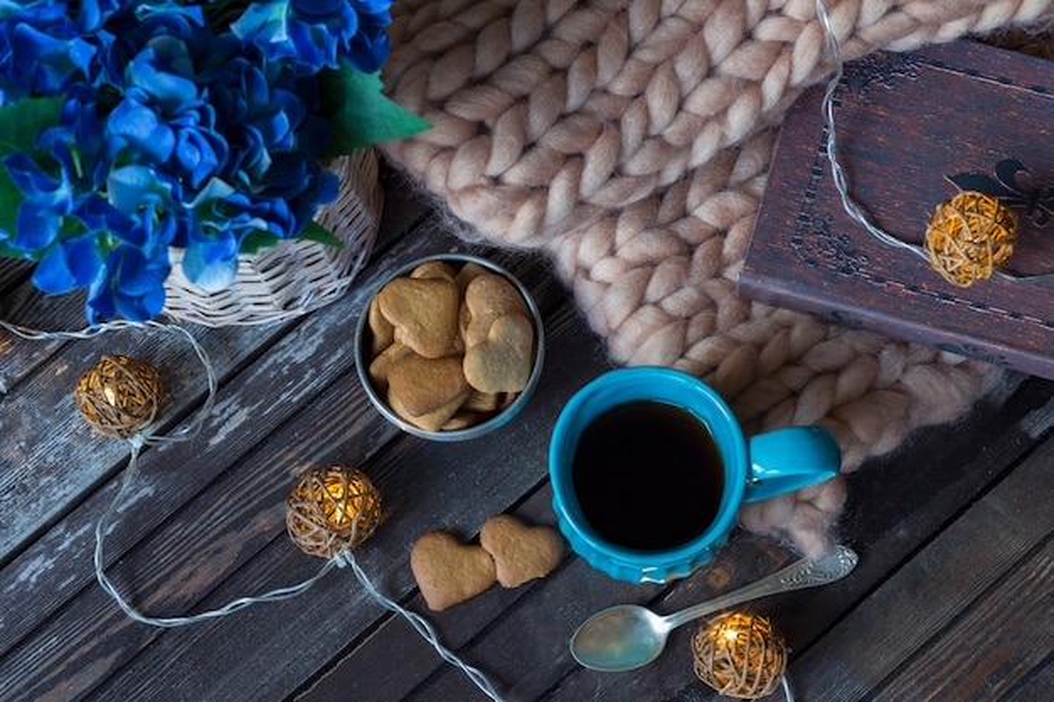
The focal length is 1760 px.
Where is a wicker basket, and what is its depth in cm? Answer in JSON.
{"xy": [292, 261], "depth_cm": 78.3}
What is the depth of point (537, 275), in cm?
86.0
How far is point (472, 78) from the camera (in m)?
0.770
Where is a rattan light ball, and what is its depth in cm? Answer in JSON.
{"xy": [970, 238], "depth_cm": 74.2}
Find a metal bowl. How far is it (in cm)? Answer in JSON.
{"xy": [490, 420], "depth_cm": 82.2}
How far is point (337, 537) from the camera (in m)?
0.811
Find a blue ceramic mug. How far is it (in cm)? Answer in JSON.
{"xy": [667, 472], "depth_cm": 79.1}
